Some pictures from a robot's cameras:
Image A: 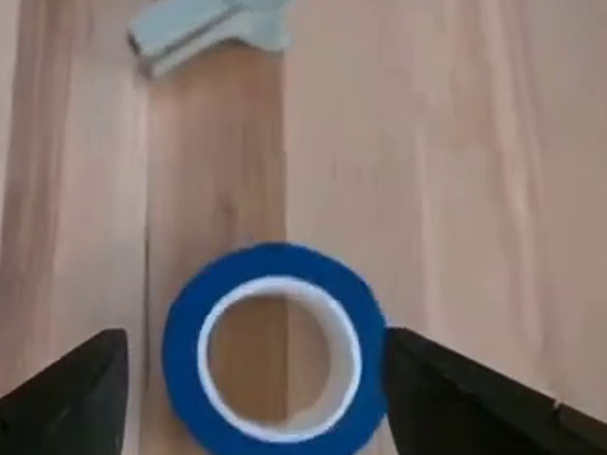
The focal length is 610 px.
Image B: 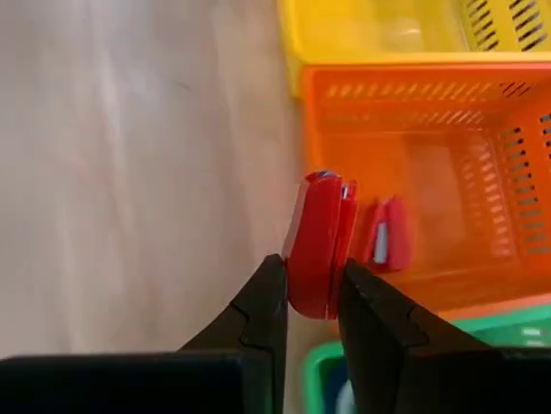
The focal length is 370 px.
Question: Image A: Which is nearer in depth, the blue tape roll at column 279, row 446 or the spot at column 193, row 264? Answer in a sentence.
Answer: The blue tape roll at column 279, row 446 is nearer the lens.

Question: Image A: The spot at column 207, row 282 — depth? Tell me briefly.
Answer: Close to 0.160m.

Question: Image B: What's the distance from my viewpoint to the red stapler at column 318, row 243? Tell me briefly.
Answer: About 0.095m from the camera.

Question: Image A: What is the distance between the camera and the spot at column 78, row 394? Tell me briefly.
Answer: About 0.074m from the camera.

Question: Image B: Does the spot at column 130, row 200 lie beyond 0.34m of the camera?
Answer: No

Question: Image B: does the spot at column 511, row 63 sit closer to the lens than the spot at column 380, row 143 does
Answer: Yes

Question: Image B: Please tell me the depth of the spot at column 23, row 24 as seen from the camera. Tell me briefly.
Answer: Maybe 0.195m.

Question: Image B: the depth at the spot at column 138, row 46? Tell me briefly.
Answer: Maybe 0.204m.

